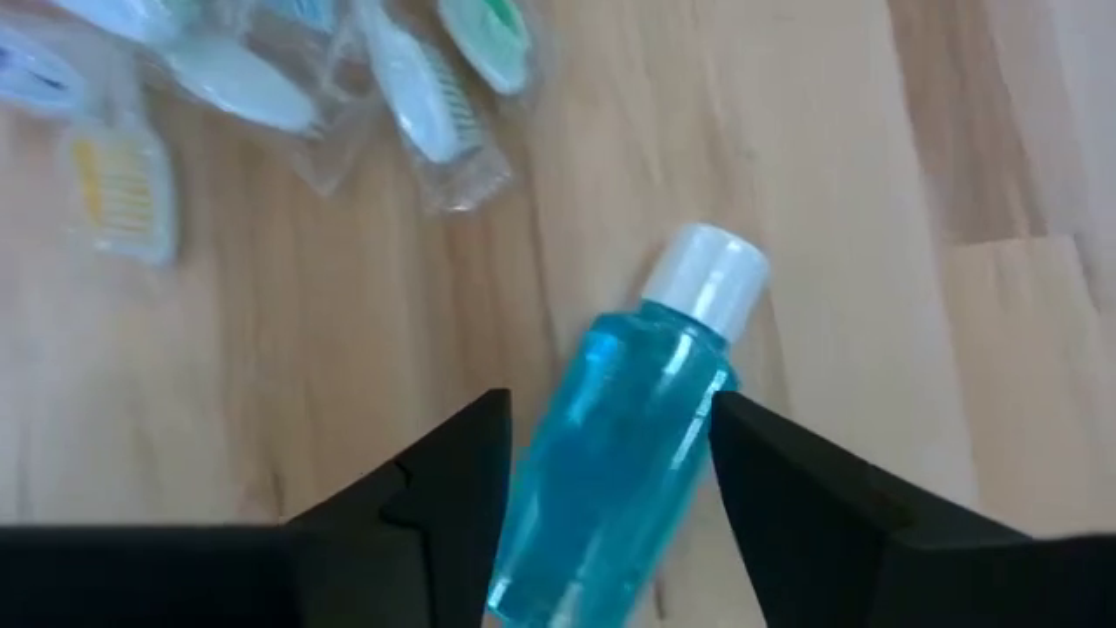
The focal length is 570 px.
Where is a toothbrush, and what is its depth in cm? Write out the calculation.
Location: (415, 79)
Edge pixels: (384, 94), (444, 62)
Apparent size = sqrt((444 - 384)^2 + (94 - 62)^2) = 68 px
Physical size: about 1.6 cm
Depth = focal length * physical size / apparent size = 570 * 1.6 / 68 = 13.4 cm
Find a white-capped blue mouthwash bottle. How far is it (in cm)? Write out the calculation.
Location: (611, 470)
Edge pixels: (554, 397), (702, 472)
Apparent size = sqrt((702 - 554)^2 + (472 - 397)^2) = 166 px
Physical size: about 3.6 cm
Depth = focal length * physical size / apparent size = 570 * 3.6 / 166 = 12.4 cm
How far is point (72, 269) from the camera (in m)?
0.13
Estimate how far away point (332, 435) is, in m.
0.13
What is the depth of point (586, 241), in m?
0.14
